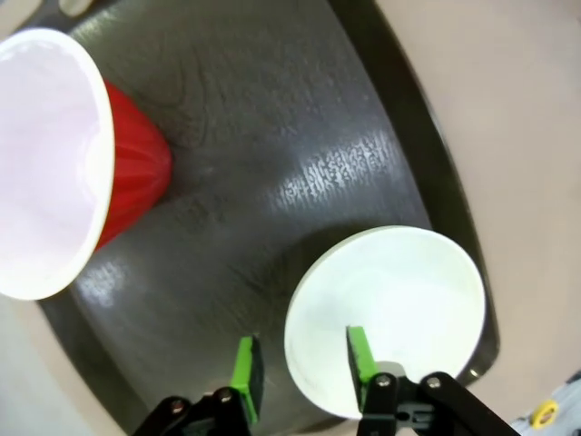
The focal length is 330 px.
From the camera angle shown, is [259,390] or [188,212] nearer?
[259,390]

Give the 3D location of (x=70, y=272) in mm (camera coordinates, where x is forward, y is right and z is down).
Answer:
(88, -70, 16)

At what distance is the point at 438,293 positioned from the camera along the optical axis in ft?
0.514

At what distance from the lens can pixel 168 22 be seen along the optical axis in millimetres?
175

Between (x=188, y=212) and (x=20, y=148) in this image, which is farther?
(x=188, y=212)

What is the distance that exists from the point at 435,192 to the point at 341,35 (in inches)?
4.46

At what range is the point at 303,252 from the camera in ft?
0.658

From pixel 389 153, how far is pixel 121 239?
178 mm

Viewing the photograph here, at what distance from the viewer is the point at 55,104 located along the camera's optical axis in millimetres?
126

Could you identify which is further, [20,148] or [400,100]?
[400,100]

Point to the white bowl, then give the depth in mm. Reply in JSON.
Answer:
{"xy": [399, 291], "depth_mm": 163}

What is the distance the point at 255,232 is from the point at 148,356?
120mm

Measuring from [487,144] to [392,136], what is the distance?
0.075 m

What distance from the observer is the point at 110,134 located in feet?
0.269

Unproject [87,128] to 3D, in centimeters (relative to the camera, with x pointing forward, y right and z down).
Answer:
(17.0, -12.5, -5.8)

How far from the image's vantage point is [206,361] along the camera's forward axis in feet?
0.686

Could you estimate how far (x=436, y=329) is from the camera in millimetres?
160

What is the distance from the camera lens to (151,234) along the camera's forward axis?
19.4 cm
